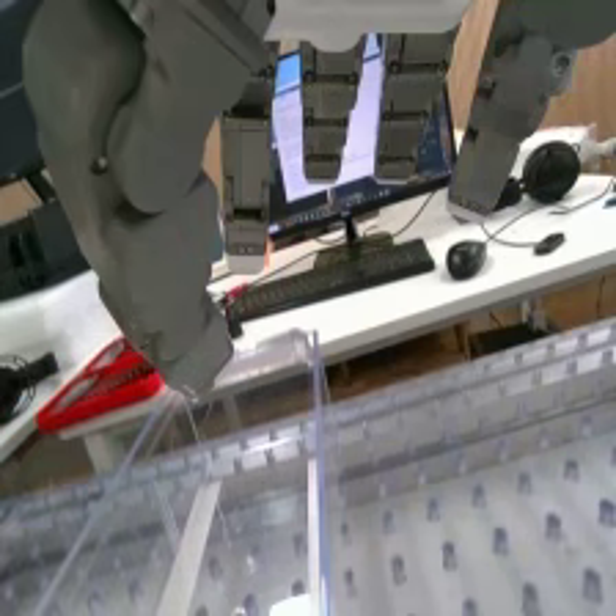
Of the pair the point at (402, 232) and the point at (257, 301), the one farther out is the point at (402, 232).
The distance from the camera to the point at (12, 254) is 0.885m.
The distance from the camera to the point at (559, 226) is 0.709m.
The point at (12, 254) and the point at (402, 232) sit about 0.961m from each other.
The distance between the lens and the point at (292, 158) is 0.919m.
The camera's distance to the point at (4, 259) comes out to 0.893m.
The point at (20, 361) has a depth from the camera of 0.844m.
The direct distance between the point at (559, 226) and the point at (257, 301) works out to 0.605m.
